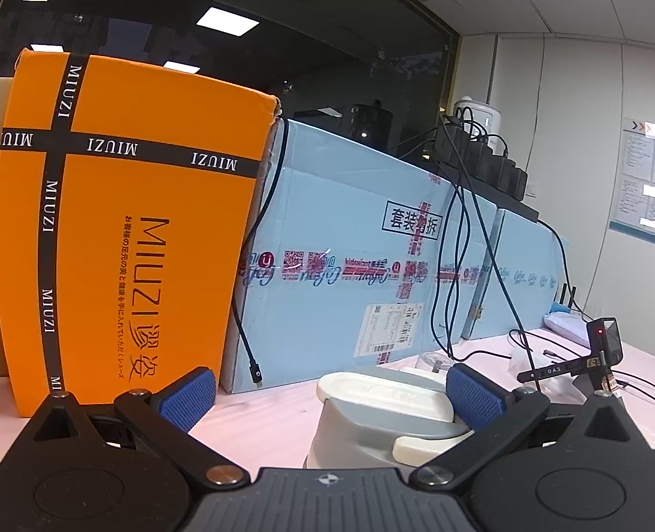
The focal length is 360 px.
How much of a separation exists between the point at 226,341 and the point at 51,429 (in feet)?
0.950

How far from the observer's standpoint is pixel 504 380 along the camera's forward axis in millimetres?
553

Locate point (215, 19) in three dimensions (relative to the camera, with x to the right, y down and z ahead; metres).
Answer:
(-1.137, -2.544, 2.914)

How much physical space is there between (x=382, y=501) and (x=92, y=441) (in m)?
0.064

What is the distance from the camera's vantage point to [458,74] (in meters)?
2.734

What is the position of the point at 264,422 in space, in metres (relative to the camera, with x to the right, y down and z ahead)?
(-0.064, 0.157, 0.334)

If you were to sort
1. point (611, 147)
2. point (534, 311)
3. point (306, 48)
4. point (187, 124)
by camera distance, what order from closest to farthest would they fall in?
point (187, 124), point (534, 311), point (611, 147), point (306, 48)

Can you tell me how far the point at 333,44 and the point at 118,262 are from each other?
152.91 inches

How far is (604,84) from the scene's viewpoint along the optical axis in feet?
5.736

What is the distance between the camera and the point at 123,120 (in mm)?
206

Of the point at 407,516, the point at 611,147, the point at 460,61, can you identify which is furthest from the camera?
the point at 460,61

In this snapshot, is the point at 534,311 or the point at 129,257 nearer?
the point at 129,257

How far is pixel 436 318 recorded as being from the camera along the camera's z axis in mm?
589

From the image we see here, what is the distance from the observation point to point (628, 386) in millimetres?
585

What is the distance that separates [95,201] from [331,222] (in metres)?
0.244

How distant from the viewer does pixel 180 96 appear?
224 mm

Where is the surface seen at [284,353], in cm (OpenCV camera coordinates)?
(-4.9, 9.9, 39.7)

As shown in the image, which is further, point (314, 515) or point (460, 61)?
point (460, 61)

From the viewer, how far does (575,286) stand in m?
1.967

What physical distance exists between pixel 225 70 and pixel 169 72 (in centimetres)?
407.7

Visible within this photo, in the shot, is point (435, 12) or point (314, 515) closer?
point (314, 515)

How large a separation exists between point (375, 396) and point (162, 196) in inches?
8.20

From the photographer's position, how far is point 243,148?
270 mm
